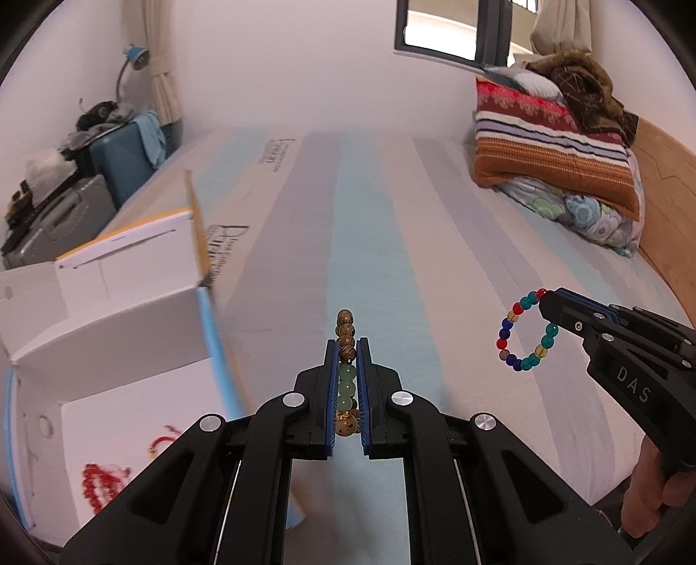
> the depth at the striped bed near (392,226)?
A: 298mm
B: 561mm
B: 561mm
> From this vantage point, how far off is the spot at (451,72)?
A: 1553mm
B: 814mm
B: 814mm
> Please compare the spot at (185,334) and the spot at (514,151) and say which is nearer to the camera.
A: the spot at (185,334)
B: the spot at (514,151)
A: the spot at (185,334)
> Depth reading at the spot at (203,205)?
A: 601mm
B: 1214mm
A: 601mm
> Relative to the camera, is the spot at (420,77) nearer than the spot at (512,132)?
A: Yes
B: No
B: No
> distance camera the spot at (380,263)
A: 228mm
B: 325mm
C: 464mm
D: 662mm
C: 464mm
